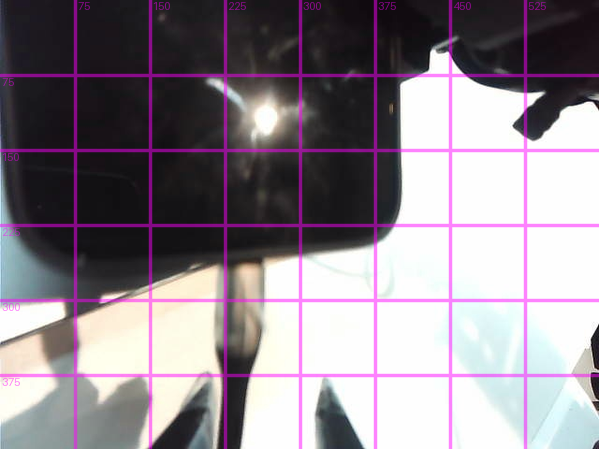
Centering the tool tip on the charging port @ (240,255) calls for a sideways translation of 0.4cm left.
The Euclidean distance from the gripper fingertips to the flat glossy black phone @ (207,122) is 6.0cm.
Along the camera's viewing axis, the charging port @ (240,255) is 8.2cm out.
